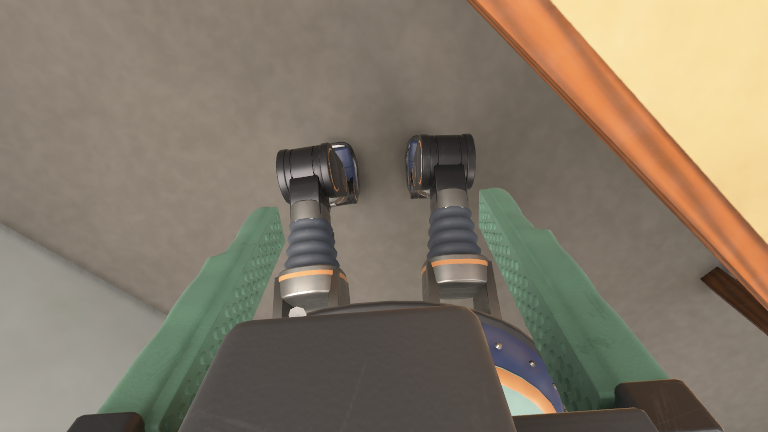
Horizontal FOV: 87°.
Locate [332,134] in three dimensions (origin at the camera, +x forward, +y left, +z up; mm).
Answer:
(1232, 155, 245)

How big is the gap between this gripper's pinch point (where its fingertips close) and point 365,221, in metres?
1.192

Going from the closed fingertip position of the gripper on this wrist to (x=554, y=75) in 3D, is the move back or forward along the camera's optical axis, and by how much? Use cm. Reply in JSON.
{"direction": "forward", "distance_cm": 30.8}

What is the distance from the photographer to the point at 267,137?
123.4 centimetres

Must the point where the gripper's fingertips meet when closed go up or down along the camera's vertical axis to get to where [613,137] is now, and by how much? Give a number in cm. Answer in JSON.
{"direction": "up", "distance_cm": 9.8}

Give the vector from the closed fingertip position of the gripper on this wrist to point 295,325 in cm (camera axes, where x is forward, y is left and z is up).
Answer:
(-12.0, 0.9, -1.3)

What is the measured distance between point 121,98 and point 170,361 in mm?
1353

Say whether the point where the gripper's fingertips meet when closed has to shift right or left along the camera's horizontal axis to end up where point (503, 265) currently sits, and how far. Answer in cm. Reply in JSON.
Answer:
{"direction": "right", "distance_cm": 4.1}

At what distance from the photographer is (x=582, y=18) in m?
0.445

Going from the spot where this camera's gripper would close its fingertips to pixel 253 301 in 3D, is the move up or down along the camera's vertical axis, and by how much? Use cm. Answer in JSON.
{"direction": "down", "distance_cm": 2.7}

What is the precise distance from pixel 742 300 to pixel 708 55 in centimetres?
125.2

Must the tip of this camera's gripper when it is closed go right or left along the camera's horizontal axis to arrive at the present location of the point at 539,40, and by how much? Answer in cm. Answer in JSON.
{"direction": "right", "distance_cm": 17.7}

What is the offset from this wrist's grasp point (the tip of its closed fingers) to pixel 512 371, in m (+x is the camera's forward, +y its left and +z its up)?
(0.204, -0.119, -0.142)

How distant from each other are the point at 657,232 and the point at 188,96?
1.560m

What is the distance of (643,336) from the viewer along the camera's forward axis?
1.588m

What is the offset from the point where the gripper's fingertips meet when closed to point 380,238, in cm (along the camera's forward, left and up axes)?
(121.9, 1.0, -7.6)

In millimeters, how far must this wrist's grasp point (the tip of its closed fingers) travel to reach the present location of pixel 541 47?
394

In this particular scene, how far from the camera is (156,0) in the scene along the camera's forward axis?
1073mm

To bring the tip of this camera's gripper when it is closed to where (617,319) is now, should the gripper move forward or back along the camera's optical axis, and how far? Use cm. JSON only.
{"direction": "back", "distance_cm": 7.9}

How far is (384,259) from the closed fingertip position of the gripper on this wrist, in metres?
1.265
